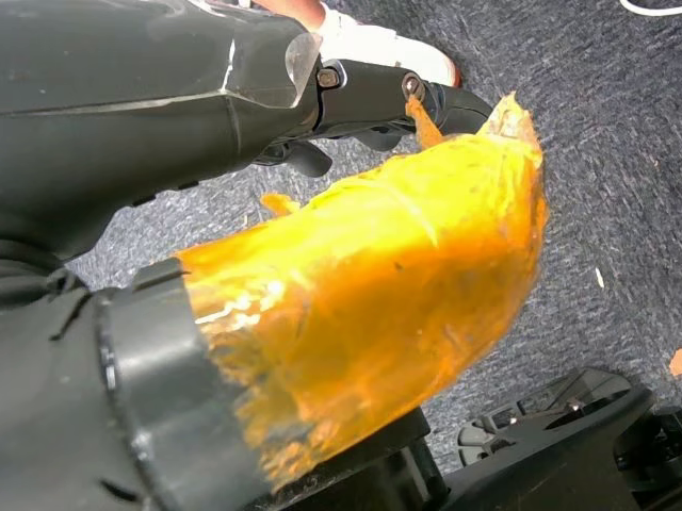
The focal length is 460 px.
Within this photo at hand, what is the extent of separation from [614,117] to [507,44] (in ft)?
0.57

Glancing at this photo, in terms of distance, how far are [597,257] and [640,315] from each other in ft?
0.26

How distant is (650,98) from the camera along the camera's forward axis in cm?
48.9

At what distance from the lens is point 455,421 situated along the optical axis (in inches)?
22.77

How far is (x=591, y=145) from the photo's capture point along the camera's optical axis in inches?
20.42

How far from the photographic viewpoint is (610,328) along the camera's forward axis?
491mm

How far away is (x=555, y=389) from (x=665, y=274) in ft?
0.57

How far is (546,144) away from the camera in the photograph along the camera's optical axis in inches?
21.60

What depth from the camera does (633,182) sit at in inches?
19.29

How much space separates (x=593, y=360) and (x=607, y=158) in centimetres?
23.5

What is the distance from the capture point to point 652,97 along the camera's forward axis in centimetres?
48.8

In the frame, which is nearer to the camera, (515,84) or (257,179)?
(515,84)

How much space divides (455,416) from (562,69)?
18.05 inches

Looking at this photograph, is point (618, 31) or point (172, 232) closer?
point (618, 31)

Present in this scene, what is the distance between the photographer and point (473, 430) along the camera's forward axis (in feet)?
1.84

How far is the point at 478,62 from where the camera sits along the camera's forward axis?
61.0 centimetres

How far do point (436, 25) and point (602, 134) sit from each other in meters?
0.29

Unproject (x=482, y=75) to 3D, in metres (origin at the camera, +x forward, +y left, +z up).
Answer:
(0.605, -0.192, 0.245)

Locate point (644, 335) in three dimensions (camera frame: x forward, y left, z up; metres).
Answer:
(0.471, -0.330, -0.088)

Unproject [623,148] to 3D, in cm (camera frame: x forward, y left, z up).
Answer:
(49.9, -32.5, 12.3)
